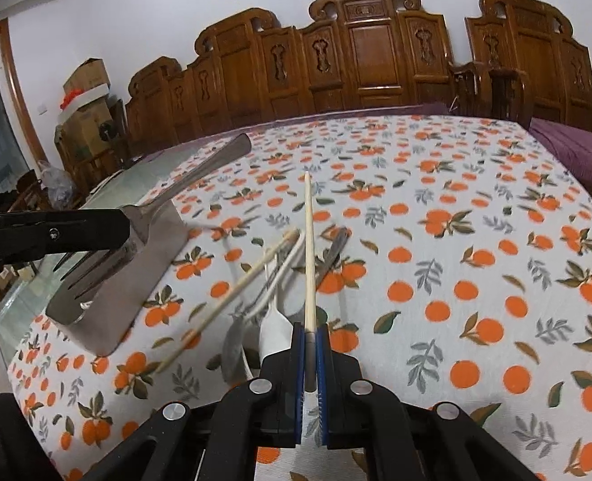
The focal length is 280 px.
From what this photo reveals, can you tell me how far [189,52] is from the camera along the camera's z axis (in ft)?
4.36

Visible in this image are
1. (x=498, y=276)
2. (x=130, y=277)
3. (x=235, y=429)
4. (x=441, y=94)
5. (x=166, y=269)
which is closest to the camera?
(x=235, y=429)

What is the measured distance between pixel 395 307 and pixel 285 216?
0.596 ft

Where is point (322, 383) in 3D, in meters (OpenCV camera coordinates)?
(0.008, 0.045, 0.079)

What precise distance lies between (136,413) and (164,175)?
0.62 metres

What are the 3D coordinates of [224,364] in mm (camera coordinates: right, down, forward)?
(-55, 93, 190)

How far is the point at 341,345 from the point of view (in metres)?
0.18

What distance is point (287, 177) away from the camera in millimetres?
420

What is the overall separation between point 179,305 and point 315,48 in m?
1.32

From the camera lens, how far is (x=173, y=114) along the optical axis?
155.4cm

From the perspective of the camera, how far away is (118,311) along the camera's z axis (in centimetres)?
23.6

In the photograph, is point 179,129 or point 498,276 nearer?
point 498,276

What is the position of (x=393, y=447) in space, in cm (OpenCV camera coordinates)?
(2.3, 4.9, 4.9)

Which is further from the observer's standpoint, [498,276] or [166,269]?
[166,269]

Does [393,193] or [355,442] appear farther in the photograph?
[393,193]

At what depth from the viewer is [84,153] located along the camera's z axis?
4.989ft

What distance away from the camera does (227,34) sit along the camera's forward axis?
118.5cm

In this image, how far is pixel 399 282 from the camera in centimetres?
21.1

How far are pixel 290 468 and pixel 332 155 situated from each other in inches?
17.13

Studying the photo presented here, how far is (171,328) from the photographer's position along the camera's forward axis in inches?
9.10

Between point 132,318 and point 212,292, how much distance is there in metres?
0.10

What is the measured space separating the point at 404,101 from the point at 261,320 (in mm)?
1207

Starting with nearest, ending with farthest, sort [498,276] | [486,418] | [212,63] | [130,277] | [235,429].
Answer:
[235,429]
[486,418]
[498,276]
[130,277]
[212,63]
